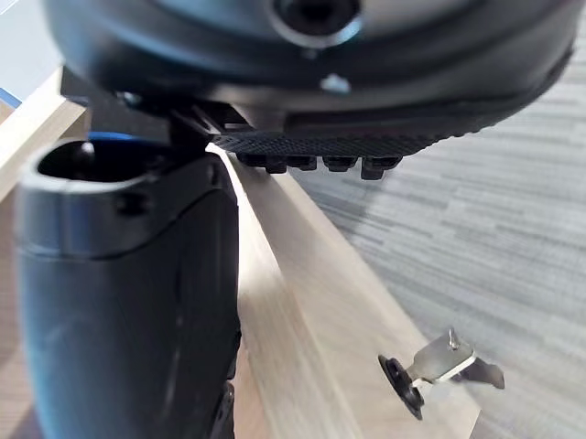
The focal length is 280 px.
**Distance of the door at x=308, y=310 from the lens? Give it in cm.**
11.8 cm

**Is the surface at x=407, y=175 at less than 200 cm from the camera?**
yes

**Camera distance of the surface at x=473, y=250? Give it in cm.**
82.1 cm

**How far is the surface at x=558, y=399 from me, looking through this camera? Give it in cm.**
58.4 cm

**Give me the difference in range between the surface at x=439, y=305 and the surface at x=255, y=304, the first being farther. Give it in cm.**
68.6 cm

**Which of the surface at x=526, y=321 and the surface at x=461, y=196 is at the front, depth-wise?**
the surface at x=526, y=321

